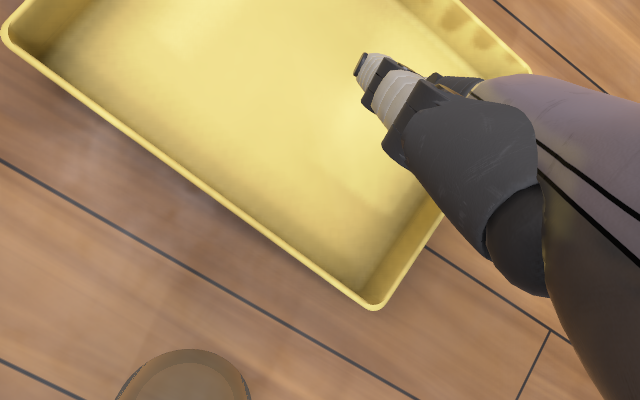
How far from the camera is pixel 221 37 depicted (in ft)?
0.891

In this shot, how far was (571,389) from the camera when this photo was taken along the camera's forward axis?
0.331m

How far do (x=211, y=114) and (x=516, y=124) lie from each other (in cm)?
22.2

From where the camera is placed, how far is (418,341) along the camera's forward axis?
302mm

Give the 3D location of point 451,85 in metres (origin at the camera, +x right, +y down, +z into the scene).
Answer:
(0.045, -0.040, 0.140)

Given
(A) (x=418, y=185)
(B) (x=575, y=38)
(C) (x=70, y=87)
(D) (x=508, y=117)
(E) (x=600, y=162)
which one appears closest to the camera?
(E) (x=600, y=162)

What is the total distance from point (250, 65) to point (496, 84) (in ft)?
0.670

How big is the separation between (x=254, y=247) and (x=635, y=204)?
242 millimetres

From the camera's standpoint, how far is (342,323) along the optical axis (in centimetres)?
28.9

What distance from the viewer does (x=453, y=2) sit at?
0.877 feet

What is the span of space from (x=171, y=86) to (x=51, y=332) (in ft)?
0.557

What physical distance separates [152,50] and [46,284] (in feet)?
0.526

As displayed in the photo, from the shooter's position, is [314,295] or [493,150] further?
[314,295]

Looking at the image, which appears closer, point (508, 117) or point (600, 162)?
point (600, 162)

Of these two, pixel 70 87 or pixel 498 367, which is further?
pixel 498 367

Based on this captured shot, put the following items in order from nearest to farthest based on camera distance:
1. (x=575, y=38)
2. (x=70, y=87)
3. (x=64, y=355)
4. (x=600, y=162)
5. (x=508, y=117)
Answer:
(x=600, y=162) → (x=508, y=117) → (x=70, y=87) → (x=64, y=355) → (x=575, y=38)

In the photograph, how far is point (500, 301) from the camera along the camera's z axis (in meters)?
0.318

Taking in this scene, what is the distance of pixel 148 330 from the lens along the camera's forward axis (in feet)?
0.851

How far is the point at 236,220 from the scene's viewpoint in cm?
27.4

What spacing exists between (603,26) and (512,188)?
0.377m

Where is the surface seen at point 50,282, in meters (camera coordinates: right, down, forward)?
(-0.165, 0.051, 0.248)

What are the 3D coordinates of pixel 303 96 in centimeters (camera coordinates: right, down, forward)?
(-1.2, -7.3, 28.3)

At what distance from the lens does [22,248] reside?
245mm
